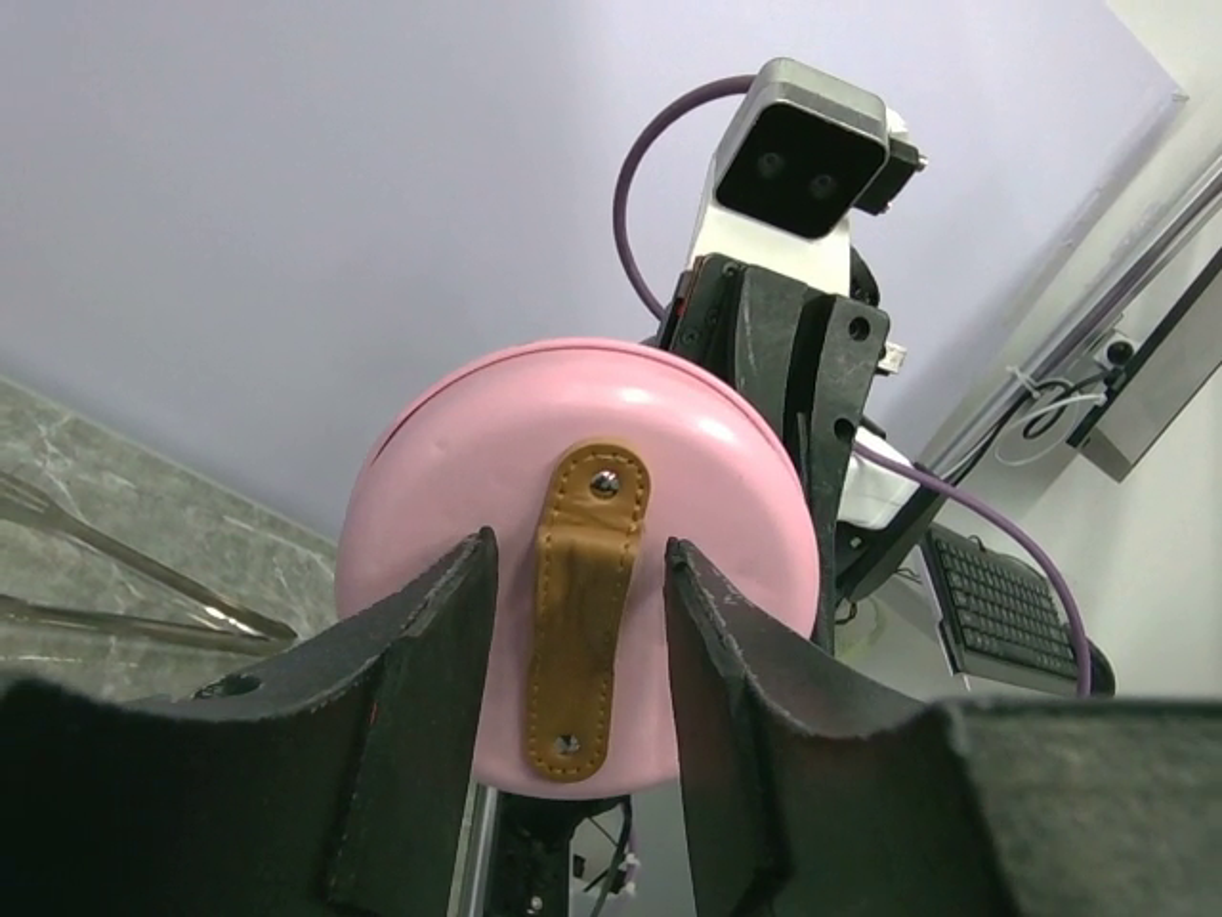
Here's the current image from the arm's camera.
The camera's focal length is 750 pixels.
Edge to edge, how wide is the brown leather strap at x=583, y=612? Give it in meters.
0.018 m, roughly.
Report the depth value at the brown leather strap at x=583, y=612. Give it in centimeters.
I'd say 14.9 cm.
